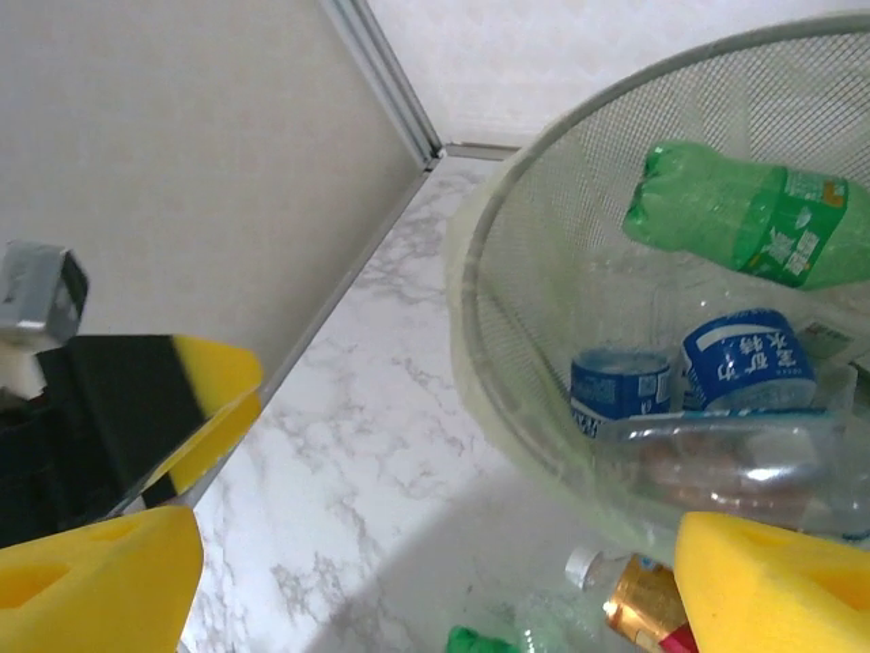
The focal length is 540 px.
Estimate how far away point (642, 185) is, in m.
0.298
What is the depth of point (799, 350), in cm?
29.9
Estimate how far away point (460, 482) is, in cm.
52.3
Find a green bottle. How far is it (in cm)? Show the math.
Pixel: (783, 225)
Edges: (741, 272), (766, 164)
Size in the image = √((766 - 741)² + (272 - 164)²) = 111 px
True size ≈ 5.7 cm
Distance = focal length × true size / size in the image = 540 × 5.7 / 111 = 27.7 cm
